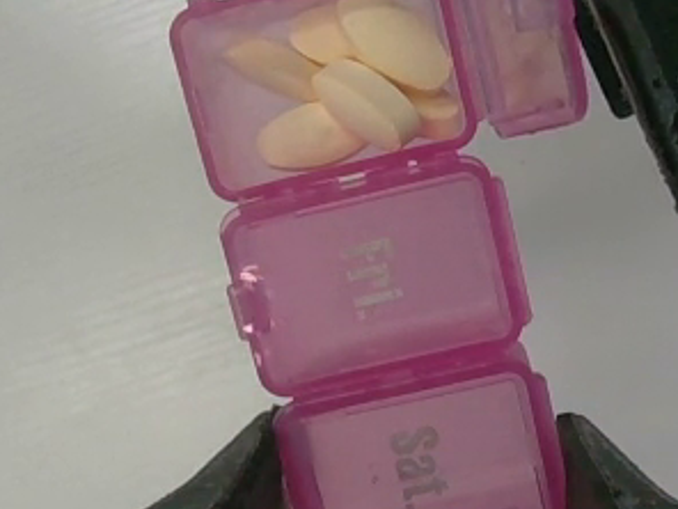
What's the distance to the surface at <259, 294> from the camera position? 0.13 meters.
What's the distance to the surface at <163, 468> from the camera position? 0.34 meters.
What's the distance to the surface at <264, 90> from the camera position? 0.12 meters.
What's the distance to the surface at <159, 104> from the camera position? 0.35 meters.
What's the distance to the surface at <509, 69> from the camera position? 0.12 meters.
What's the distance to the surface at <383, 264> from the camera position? 0.12 meters.
